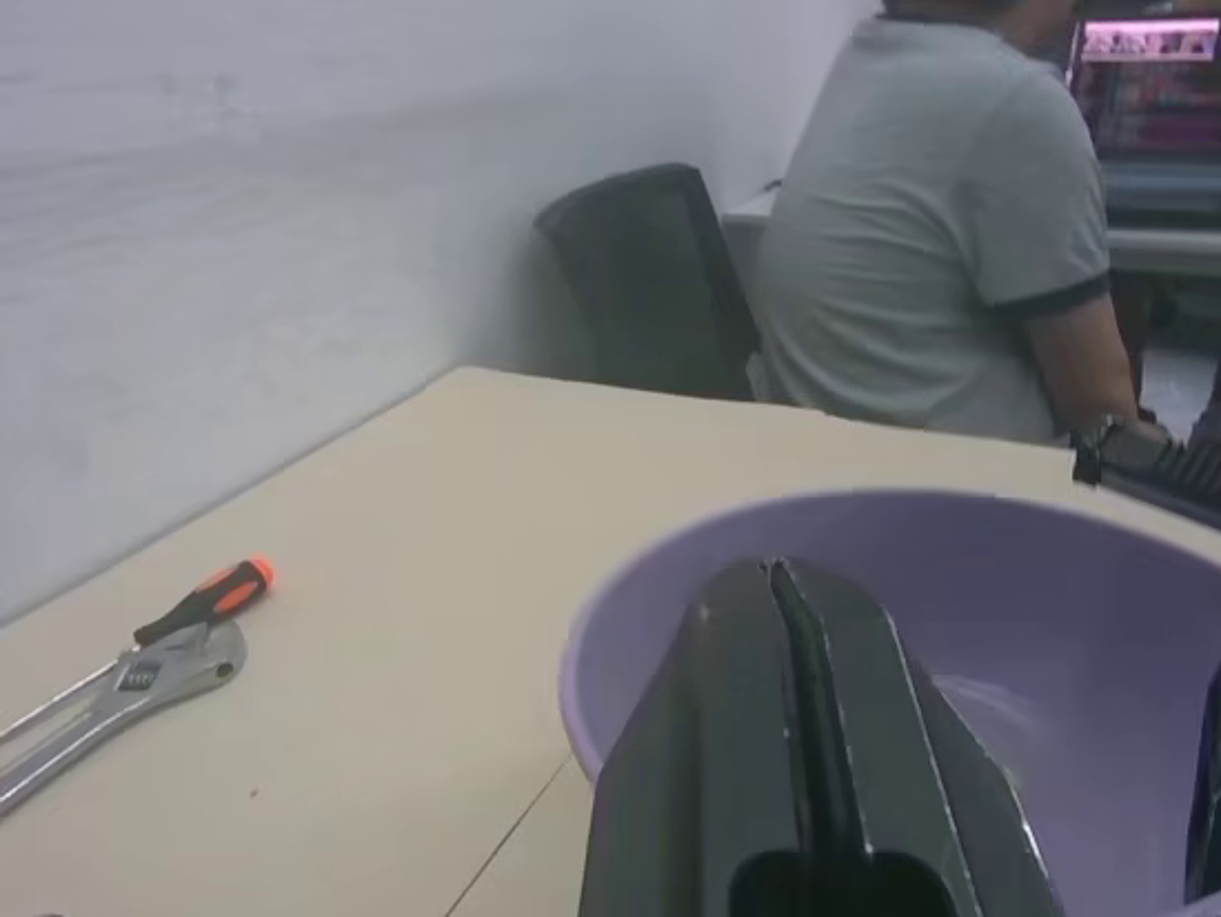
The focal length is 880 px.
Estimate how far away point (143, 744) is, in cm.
41.8
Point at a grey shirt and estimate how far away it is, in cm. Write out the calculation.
Position in the image: (933, 220)
Endpoints: (778, 196), (1109, 262)
Size in the image = √((1109 − 778)² + (262 − 196)²) = 338 px
Actual size ≈ 34.4 cm
Distance from the camera = focal length × actual size / size in the image = 880 × 34.4 / 338 = 89.6 cm
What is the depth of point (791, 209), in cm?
93.1
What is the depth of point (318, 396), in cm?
67.8
